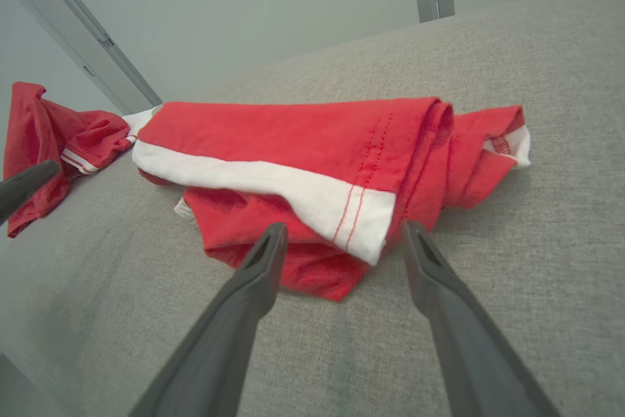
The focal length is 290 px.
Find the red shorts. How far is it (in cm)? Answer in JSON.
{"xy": [286, 150], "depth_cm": 14.0}
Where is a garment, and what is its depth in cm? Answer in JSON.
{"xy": [60, 143], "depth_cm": 38.9}
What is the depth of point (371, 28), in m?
0.649
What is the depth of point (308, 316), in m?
0.142
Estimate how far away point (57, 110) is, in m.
0.391
